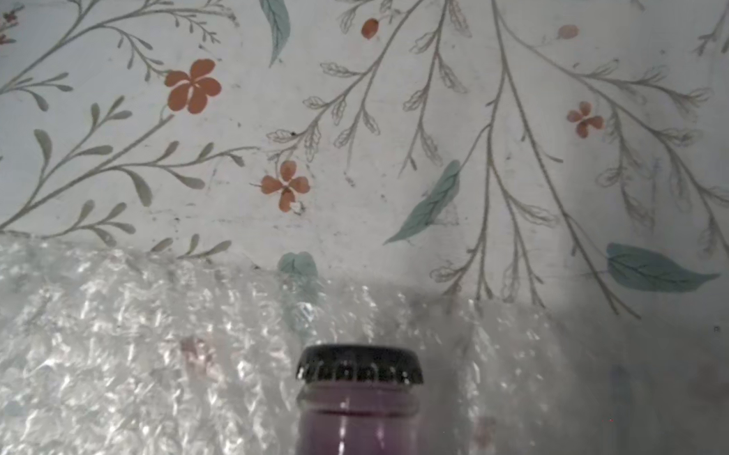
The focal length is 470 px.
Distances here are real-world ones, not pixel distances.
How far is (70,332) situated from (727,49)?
230mm

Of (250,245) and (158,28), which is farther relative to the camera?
(158,28)

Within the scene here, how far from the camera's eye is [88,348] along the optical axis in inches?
5.17

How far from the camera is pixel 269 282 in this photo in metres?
0.14

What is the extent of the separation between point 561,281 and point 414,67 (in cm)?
8.0

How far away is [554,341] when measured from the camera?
0.14 m

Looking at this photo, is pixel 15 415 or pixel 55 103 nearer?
pixel 15 415

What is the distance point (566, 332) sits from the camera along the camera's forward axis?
0.14 metres

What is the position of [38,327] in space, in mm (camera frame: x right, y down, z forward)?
(-92, 26, 132)

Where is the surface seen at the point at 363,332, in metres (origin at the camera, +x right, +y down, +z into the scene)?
(-0.001, 0.028, 0.135)

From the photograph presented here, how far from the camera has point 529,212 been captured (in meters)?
0.15

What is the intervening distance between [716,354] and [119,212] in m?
0.18

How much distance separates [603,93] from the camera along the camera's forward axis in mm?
159

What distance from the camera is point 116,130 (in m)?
0.15

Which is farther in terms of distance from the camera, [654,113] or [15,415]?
[654,113]

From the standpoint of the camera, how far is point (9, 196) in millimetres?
143

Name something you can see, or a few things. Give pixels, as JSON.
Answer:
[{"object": "purple wine bottle", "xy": [356, 425]}]

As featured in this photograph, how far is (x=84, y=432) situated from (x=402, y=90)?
132 mm
